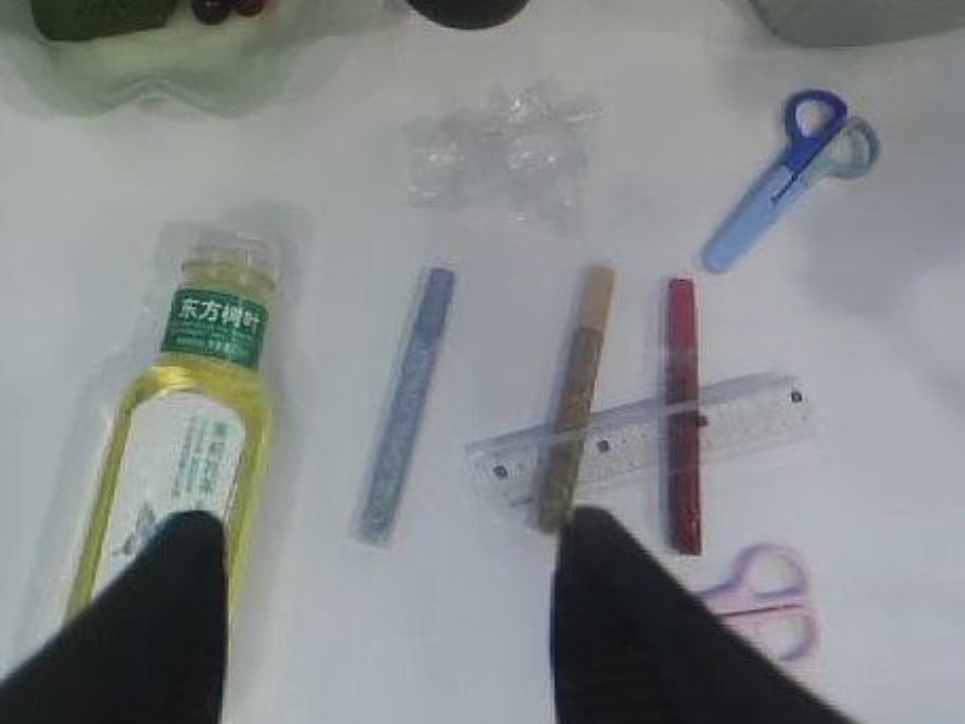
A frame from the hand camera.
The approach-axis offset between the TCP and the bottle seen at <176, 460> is 24.5 cm.
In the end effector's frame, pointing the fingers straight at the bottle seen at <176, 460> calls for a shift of 7.8 cm left and 12.3 cm down.
